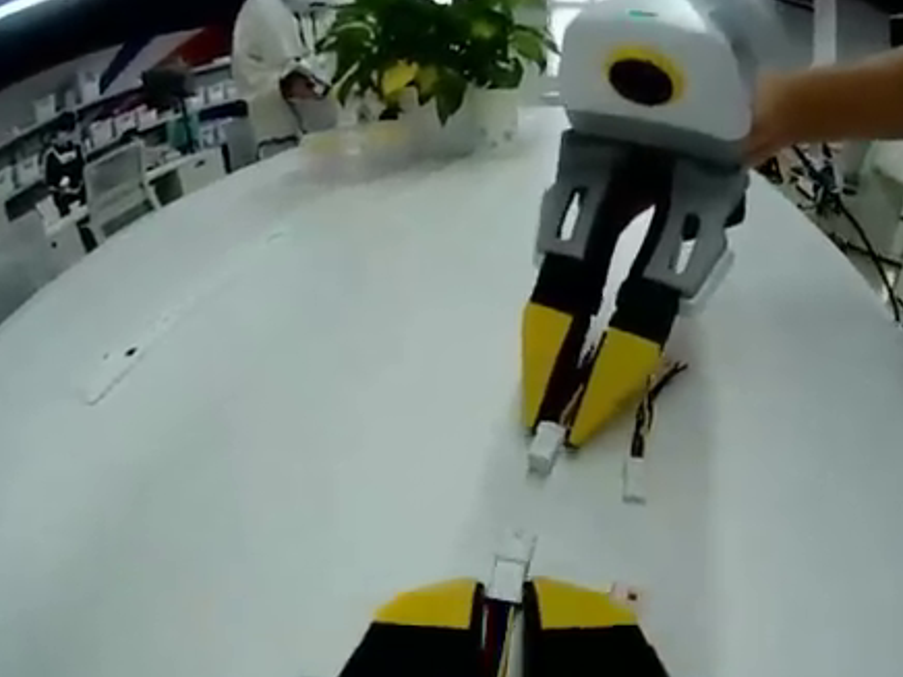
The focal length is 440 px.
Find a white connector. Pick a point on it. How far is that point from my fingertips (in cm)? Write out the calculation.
Where the fingertips would meet: at (504, 544), depth ~ 12.4 cm
White connector: at (543, 452), depth ~ 16.3 cm
Forward = object depth - fingertip depth = 16.3 - 12.4 = 3.9 cm
Right of the fingertips ~ 1.4 cm
Down from the fingertips ~ -2.1 cm
Total distance = sqrt(forward**2 + right**2 + down**2) = sqrt(3.9**2 + 1.4**2 + (-2.1)**2) = 4.6 cm
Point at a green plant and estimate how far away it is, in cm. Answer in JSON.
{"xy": [396, 40], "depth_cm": 47.2}
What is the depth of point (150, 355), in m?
0.235
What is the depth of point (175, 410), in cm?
19.1
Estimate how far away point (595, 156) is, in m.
0.169
